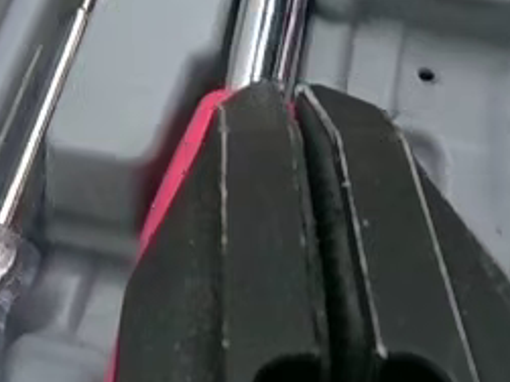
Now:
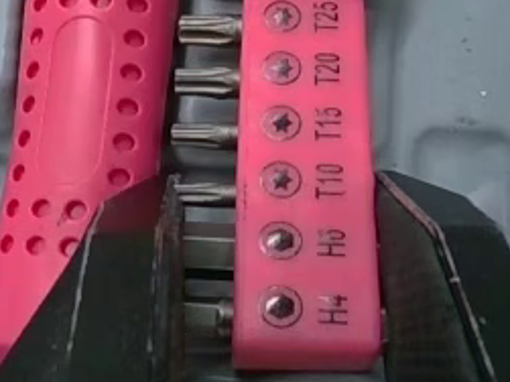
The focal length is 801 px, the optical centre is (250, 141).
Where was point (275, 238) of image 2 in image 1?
out of view
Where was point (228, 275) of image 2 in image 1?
out of view
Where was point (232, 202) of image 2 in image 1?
out of view
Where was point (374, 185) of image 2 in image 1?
out of view
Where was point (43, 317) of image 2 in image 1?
on the gripper
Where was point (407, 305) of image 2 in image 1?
on the gripper
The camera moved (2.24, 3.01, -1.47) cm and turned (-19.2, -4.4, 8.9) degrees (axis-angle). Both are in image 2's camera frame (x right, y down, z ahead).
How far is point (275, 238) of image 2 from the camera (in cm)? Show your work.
Same point in image 1: out of view, so can't triangulate
Depth by eye ≈ 9.3 cm
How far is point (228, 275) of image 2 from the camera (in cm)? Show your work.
Same point in image 1: out of view, so can't triangulate
Depth by eye ≈ 9.8 cm
